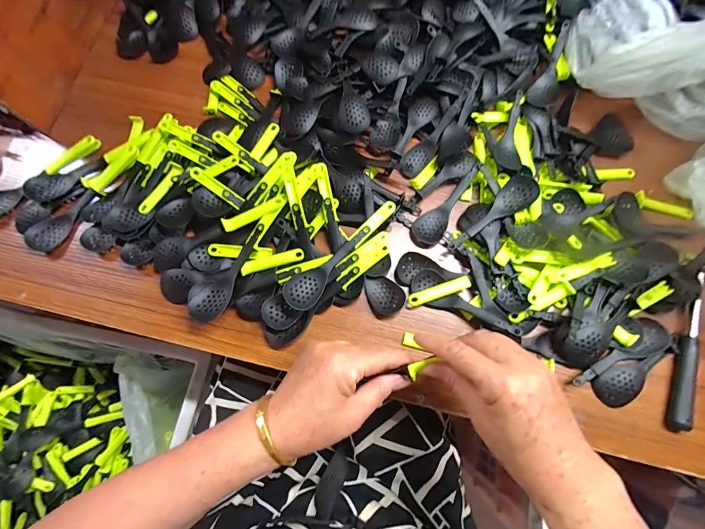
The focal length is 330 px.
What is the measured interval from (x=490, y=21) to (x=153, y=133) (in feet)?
1.629

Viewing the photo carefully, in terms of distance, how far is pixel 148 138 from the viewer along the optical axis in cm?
45.8

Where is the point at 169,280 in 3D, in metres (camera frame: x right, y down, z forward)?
(-0.218, 0.019, 0.399)

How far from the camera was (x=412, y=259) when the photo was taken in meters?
0.417

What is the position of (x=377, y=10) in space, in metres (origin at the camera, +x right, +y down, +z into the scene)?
(0.036, -0.368, 0.484)

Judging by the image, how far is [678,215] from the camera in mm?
438

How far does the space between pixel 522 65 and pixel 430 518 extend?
0.610m

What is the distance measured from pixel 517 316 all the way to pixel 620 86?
1.043 ft

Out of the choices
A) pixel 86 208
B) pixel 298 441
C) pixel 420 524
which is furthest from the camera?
pixel 86 208

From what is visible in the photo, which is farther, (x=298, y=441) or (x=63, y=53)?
(x=63, y=53)

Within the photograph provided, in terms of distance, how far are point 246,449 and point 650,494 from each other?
2.566 feet

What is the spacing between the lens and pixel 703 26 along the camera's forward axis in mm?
313

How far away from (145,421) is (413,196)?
0.552m

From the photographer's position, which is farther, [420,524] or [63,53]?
[63,53]

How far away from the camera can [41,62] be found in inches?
17.72

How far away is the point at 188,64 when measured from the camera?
0.517 m

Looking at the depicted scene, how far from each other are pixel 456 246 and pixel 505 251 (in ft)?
0.194

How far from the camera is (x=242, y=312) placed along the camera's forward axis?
400mm

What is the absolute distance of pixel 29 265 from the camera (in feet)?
1.369

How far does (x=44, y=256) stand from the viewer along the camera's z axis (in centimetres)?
42.7

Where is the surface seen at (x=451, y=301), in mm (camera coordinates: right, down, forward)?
(117, 44, 396)

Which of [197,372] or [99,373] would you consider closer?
[197,372]

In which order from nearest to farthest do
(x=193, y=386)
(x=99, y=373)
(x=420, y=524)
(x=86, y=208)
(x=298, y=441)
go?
(x=298, y=441), (x=420, y=524), (x=86, y=208), (x=193, y=386), (x=99, y=373)
